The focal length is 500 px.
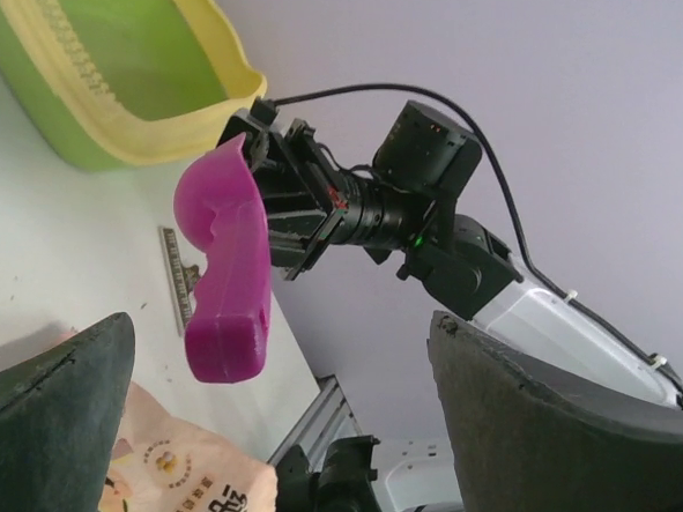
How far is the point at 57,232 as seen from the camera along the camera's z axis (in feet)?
1.552

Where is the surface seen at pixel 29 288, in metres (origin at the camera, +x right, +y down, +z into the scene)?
(-0.283, 0.029, 0.419)

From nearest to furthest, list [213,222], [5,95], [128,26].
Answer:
1. [213,222]
2. [5,95]
3. [128,26]

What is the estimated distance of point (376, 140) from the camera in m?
0.800

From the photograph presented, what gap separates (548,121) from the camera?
2.402ft

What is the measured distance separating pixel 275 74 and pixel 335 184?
0.553 meters

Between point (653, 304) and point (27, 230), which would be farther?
point (653, 304)

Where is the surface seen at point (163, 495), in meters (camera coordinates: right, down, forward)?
(-0.127, 0.170, 0.338)

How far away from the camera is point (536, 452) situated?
89mm

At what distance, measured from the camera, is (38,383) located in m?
0.086

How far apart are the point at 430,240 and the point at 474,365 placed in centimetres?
29.0

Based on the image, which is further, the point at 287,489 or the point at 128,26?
the point at 128,26

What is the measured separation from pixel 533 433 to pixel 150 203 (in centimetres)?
61.5

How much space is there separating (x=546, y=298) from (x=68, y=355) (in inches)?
15.32

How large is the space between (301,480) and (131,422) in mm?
276

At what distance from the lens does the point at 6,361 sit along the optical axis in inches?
14.75

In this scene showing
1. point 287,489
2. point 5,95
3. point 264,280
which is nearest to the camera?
point 264,280

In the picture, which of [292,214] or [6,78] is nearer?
[292,214]

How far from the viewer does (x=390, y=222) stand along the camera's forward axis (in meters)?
0.394

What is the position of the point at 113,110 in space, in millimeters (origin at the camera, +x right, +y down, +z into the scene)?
(-233, -149, 484)

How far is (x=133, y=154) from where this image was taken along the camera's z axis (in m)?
0.503

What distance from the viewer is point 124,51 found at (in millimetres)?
692
